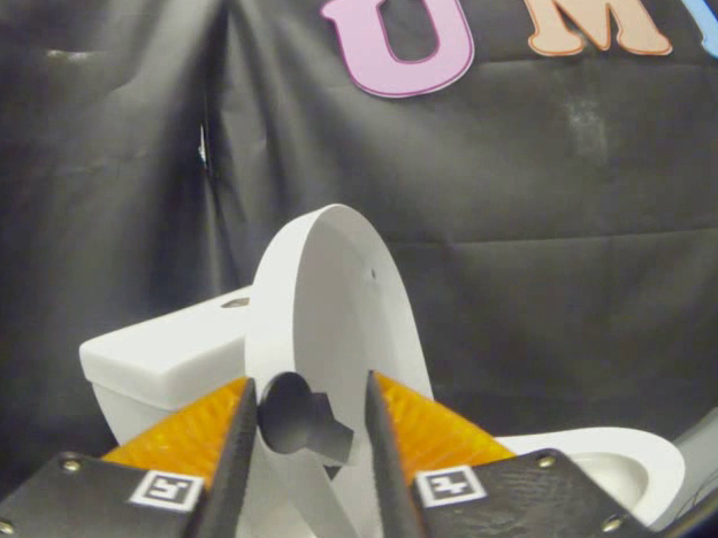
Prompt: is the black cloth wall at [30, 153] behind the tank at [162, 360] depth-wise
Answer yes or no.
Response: Yes.

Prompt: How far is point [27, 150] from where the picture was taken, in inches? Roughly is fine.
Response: 15 in.

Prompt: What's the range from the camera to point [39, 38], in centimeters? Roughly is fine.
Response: 35 cm.

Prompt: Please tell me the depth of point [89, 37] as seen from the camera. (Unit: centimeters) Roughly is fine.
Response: 43 cm.

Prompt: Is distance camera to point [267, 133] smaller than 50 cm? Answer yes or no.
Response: No.

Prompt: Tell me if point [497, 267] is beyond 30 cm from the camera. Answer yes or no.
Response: Yes.

